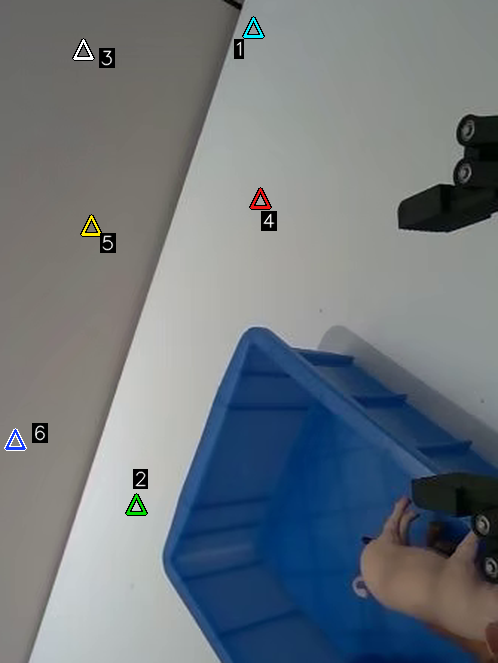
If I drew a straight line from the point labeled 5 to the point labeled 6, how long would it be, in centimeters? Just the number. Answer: 22.8
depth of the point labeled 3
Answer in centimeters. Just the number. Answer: 46.1
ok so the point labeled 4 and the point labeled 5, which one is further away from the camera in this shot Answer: point labeled 5
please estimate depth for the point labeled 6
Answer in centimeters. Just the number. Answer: 58.3
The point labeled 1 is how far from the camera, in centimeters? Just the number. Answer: 48.3
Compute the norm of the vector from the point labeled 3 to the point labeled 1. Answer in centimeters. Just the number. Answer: 13.4
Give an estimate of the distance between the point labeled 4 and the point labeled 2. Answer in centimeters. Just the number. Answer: 31.1
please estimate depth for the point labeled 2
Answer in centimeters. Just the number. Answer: 55.8
